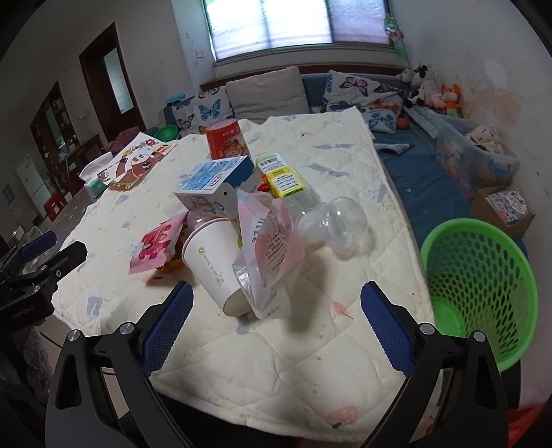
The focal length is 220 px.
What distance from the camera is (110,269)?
0.937 feet

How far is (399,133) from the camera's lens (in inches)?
45.51

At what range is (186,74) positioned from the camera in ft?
5.129

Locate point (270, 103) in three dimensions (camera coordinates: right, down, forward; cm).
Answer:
(-3.8, -89.2, 142.6)

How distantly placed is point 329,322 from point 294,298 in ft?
0.146

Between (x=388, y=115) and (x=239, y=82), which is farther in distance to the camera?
(x=239, y=82)

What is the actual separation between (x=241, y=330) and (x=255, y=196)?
0.133 meters

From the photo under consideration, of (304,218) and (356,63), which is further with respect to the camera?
(356,63)

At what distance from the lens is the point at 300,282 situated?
226 mm

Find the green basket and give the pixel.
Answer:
[481,291]

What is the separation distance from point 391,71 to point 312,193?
1982 millimetres

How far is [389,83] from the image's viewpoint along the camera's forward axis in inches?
47.73

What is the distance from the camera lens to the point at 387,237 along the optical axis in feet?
0.803

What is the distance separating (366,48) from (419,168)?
170.3cm

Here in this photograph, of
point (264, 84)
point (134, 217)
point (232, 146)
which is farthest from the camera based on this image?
point (264, 84)

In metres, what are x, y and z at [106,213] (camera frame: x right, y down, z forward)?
(-0.442, -0.028, 0.436)

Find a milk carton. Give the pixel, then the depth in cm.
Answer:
(219, 186), 21.1 cm

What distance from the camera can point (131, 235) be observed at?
340mm

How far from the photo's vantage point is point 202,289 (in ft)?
0.778

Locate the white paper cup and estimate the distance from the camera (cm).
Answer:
(214, 262), 19.2 cm
